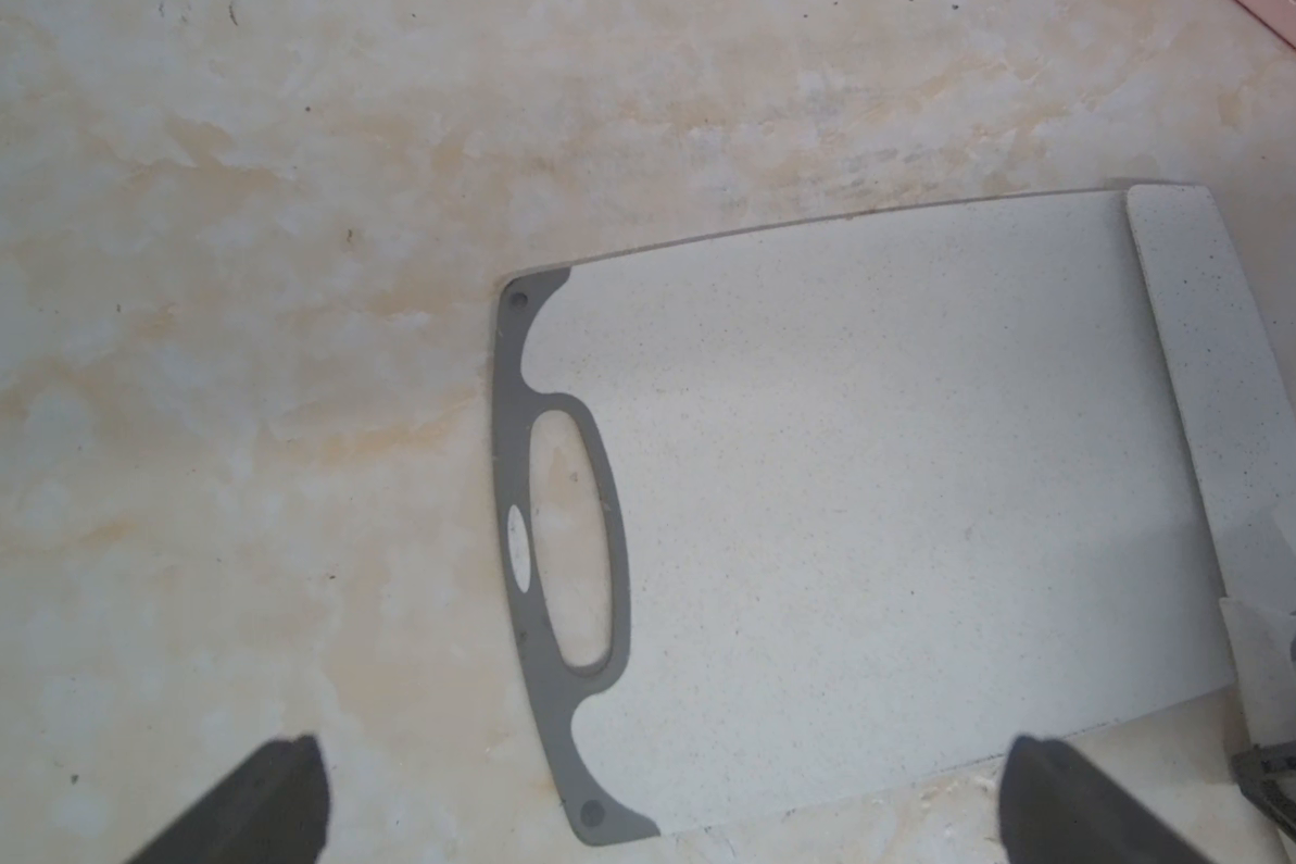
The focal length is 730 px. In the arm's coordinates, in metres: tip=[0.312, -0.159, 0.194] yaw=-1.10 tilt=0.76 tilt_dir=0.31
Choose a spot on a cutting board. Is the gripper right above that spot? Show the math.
Cutting board: pixel (873, 410)
Where the gripper would land: (560, 620)
Gap right in the picture ≈ 0.124 m
Gap up in the picture ≈ 0.073 m
Picture right, in the arm's axes = (cos(yaw), sin(yaw)) = (cos(-1.10), sin(-1.10)) = (0.454, -0.891)
Picture up, in the arm's axes = (-sin(yaw), cos(yaw)) = (0.891, 0.454)
Move = gap right × picture right + gap up × picture up = 0.124 × (0.454, -0.891) + 0.073 × (0.891, 0.454) = (0.121, -0.077) m
New position = tip + move = (0.312, -0.159) + (0.121, -0.077) = (0.433, -0.236) m
Length of the move = √(0.121² + (-0.077)²) = 0.143 m
Lined up (within 0.02 m)? 0.143 ≥ 0.02, so no
